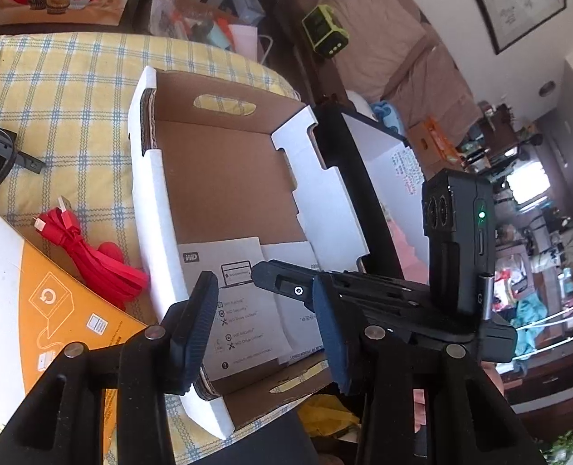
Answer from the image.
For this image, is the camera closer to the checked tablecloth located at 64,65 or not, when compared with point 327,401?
Yes.
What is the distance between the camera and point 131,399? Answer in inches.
~2.0 inches.
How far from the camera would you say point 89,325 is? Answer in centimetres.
~11.4 centimetres.
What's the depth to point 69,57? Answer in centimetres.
~17.1 centimetres.
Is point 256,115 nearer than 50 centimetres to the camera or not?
Yes.
